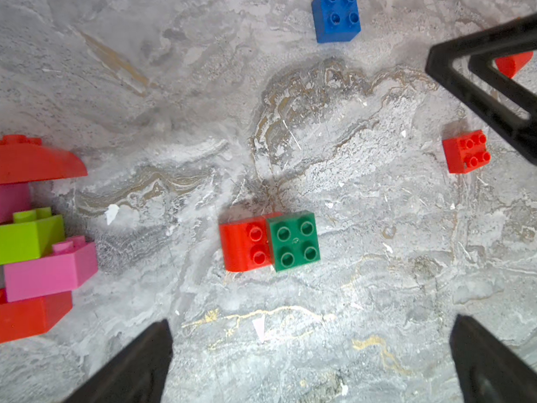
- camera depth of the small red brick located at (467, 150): 11 inches.
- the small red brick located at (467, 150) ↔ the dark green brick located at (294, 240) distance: 7 inches.
